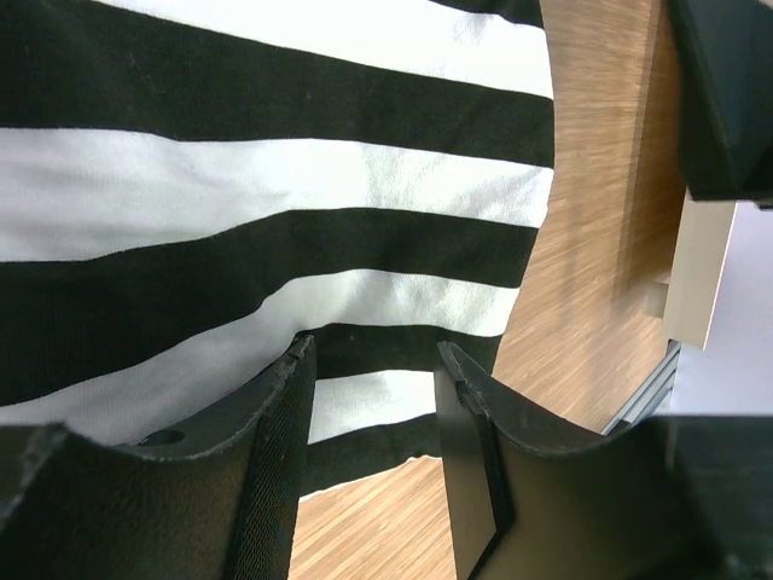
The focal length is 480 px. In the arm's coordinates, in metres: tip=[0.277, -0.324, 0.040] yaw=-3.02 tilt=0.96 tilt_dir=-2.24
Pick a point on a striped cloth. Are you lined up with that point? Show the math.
Striped cloth: pixel (234, 175)
Going straight down, the gripper lands at: (372, 348)
Offset right in the picture ≈ -0.042 m
Offset up in the picture ≈ 0.054 m
Picture right, in the arm's axes = (cos(yaw), sin(yaw)) = (cos(-3.02), sin(-3.02)) = (-0.993, -0.121)
Picture up, in the arm's axes = (-sin(yaw), cos(yaw)) = (0.121, -0.993)
Move = offset right × picture right + offset up × picture up = -0.042 × (-0.993, -0.121) + 0.054 × (0.121, -0.993) = (0.048, -0.049) m
Target = tip + move = (0.277, -0.324) + (0.048, -0.049) = (0.325, -0.373) m
Distance to move = √(0.048² + (-0.049)²) = 0.069 m
Lined up (within 0.02 m)? 0.069 ≥ 0.02, so no
